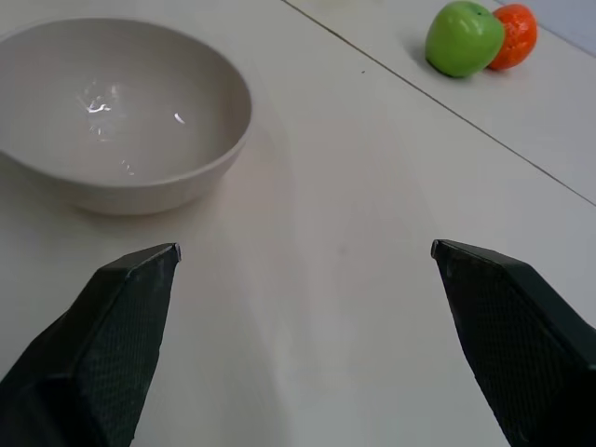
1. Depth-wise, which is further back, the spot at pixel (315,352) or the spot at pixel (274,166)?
The spot at pixel (274,166).
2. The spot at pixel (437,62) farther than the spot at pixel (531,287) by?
31.7 cm.
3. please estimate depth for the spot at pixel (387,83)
35.5 cm.
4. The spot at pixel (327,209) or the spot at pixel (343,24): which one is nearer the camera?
The spot at pixel (327,209).
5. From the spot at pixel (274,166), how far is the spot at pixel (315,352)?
12.8 cm.
